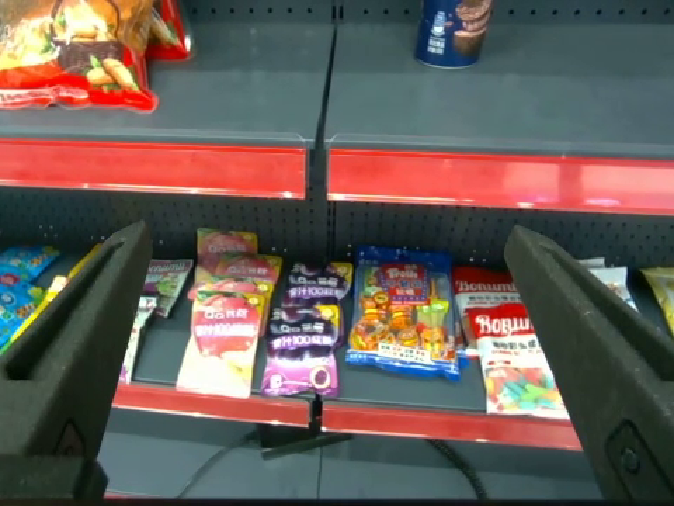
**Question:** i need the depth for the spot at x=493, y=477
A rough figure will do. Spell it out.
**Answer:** Thirty-eight inches.

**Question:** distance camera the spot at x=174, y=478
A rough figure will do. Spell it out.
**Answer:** Thirty-six inches.

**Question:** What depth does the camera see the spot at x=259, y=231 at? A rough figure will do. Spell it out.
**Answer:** Thirty-three inches.

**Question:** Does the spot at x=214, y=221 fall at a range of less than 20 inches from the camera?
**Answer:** No.

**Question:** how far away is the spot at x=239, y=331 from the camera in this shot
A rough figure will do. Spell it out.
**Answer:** Twenty-seven inches.

